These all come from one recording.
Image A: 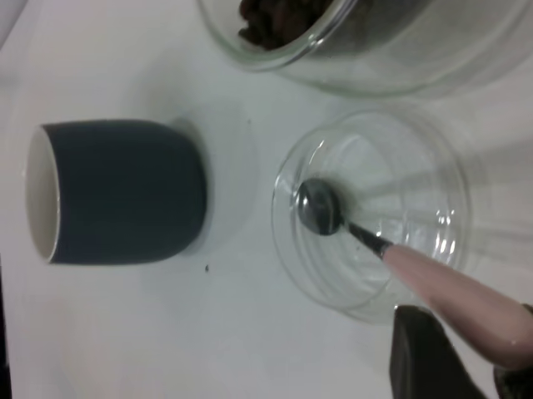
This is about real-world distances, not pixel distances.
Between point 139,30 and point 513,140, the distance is 11.6 inches.
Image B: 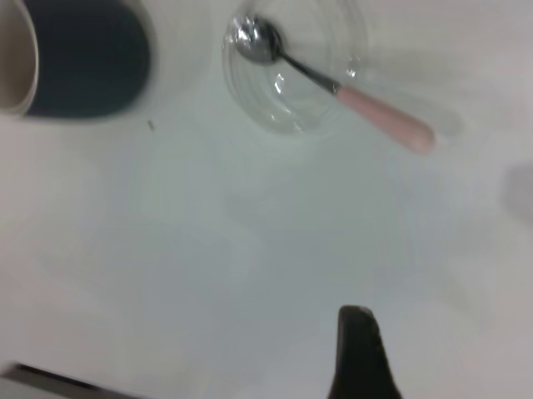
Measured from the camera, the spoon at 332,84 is 11.4 inches away.
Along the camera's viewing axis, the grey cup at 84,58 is 12.0 inches out.
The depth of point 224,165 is 13.7 inches.
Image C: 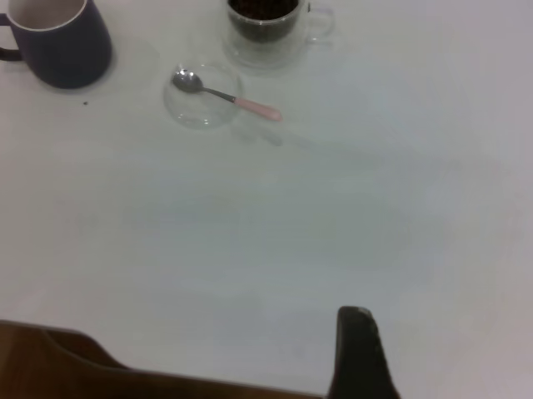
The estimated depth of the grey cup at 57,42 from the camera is 19.6 inches.
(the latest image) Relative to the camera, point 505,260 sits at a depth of 18.8 inches.
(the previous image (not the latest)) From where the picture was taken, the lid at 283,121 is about 12.4 inches away.
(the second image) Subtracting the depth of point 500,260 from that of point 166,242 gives 5.0 inches.
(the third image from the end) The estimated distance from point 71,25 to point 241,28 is 15.7 inches.
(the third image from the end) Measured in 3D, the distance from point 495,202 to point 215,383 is 8.5 inches.
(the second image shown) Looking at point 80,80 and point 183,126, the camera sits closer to point 80,80.
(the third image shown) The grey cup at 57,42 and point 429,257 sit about 16.3 inches from each other.
